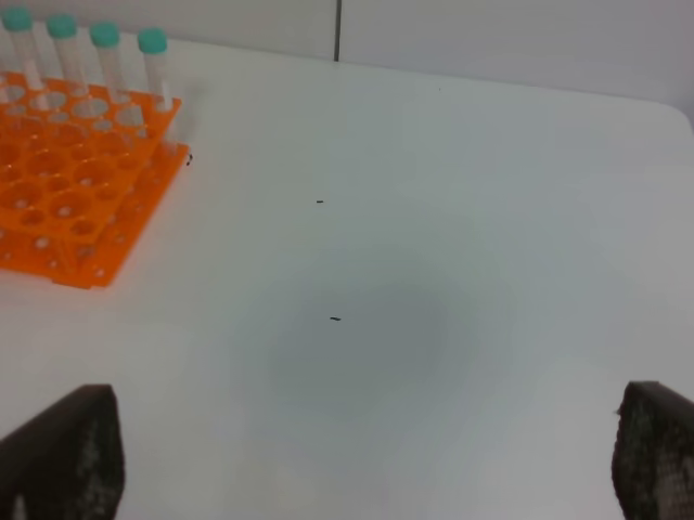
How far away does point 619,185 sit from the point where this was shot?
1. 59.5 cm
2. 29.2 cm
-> 1.
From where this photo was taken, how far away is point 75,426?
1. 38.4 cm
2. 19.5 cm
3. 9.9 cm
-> 3.
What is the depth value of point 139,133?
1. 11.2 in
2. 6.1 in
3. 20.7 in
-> 3.
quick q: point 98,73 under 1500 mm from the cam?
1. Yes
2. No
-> 1.
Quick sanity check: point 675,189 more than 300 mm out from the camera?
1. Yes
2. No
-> 1.
